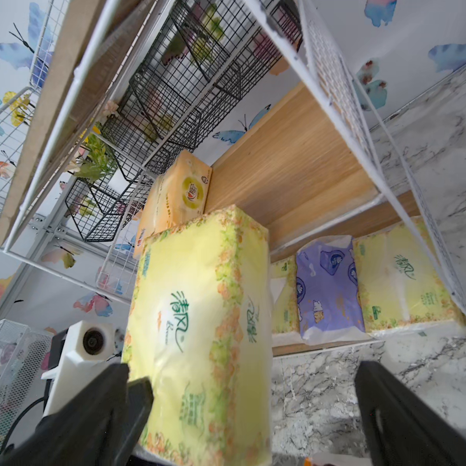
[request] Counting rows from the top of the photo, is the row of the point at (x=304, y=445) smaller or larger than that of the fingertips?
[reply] larger
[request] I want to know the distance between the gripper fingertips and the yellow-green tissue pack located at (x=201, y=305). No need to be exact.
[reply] 0.06 metres
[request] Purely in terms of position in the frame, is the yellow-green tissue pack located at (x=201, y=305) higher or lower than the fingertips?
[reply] higher
